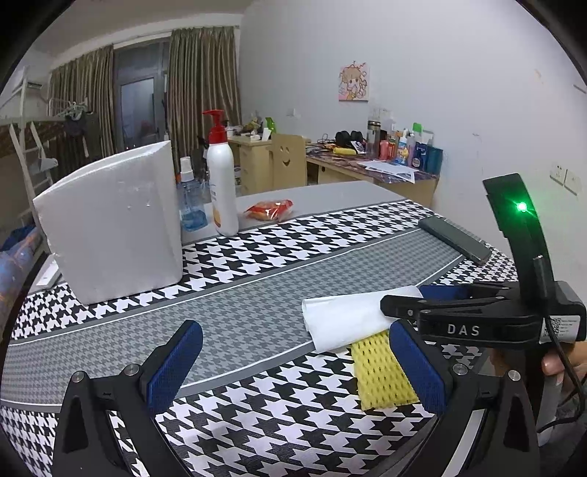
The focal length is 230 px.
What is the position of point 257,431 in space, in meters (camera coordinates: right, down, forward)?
(-0.028, 0.128, 0.126)

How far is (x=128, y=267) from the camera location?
212 millimetres

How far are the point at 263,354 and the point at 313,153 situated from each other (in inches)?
43.62

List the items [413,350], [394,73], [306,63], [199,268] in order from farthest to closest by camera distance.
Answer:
[306,63] → [394,73] → [199,268] → [413,350]

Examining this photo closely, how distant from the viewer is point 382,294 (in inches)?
8.15

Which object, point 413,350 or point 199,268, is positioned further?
point 199,268

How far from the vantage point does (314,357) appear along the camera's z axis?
184 mm

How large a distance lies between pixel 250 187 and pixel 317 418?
6.544 ft

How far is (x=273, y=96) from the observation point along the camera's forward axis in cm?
216.5

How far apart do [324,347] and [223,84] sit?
13.142 ft

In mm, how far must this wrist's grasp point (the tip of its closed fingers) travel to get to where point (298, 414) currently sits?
86

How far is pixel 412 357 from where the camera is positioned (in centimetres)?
8.2

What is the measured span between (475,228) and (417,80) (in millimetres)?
885

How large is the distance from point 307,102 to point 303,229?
191.0cm

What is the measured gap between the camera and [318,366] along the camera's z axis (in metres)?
0.177

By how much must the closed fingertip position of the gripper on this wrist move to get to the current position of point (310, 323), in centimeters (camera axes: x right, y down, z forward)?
(1.3, 2.4, 5.9)

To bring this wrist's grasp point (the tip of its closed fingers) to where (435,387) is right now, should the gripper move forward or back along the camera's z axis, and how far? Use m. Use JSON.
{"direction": "back", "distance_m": 0.071}

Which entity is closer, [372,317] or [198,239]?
[372,317]

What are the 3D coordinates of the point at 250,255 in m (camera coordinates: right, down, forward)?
(-0.062, -0.001, 0.314)

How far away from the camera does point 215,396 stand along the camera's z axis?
0.484 feet

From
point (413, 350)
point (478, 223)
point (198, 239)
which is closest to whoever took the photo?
point (413, 350)

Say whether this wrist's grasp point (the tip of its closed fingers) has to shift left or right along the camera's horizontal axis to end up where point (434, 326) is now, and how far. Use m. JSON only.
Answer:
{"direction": "right", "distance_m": 0.086}

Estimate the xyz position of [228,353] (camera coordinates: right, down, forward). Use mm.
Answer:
(-60, 88, 183)

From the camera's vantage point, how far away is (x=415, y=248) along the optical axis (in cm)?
33.9

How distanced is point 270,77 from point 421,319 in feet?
9.681

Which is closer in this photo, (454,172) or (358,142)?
(454,172)

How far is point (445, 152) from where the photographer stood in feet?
2.964
